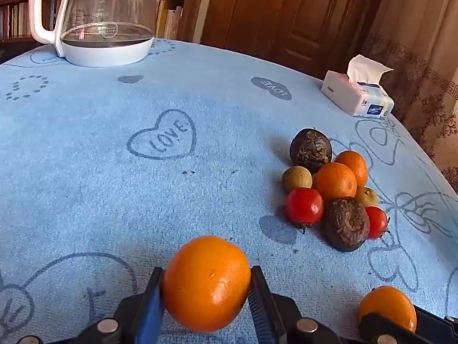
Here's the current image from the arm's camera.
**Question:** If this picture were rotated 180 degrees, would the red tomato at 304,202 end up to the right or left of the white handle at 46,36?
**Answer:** left

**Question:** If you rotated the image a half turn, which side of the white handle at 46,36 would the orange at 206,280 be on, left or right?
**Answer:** left

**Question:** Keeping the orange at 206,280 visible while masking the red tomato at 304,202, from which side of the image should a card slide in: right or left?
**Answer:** right

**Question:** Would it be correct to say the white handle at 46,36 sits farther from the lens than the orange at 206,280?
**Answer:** yes

